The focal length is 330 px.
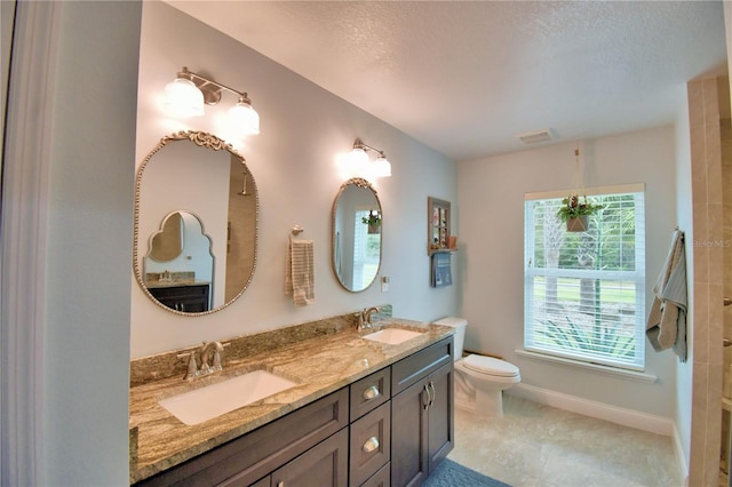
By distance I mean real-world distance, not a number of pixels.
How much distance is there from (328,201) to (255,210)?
556 mm

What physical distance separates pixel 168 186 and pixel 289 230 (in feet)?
2.12

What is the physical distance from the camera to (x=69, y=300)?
1.51 ft

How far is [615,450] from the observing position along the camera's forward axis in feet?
7.75

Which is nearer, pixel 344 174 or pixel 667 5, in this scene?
pixel 667 5

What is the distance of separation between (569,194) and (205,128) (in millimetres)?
3006

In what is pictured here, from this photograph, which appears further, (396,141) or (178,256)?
(396,141)

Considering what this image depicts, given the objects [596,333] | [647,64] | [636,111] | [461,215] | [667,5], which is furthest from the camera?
[461,215]

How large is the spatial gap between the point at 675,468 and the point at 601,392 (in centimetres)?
70

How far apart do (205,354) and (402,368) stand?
3.10 feet

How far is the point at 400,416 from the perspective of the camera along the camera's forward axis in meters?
1.71

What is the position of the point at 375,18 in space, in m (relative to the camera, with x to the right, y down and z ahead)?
(0.04, -1.00, 1.46)

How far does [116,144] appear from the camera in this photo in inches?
19.8

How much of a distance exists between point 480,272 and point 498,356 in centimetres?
86

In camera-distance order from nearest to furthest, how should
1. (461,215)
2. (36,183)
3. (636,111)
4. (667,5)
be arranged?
(36,183)
(667,5)
(636,111)
(461,215)

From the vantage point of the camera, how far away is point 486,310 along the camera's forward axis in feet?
11.3

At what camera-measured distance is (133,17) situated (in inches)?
20.6

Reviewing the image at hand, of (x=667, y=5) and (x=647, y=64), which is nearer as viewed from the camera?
(x=667, y=5)

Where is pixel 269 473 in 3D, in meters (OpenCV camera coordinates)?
(-0.31, 0.75, 1.07)

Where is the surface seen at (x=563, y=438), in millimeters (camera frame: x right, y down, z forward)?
(1510, 1492, 2516)

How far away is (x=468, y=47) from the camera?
64.8 inches

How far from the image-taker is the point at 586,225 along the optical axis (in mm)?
2822

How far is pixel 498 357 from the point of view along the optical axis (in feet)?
10.9
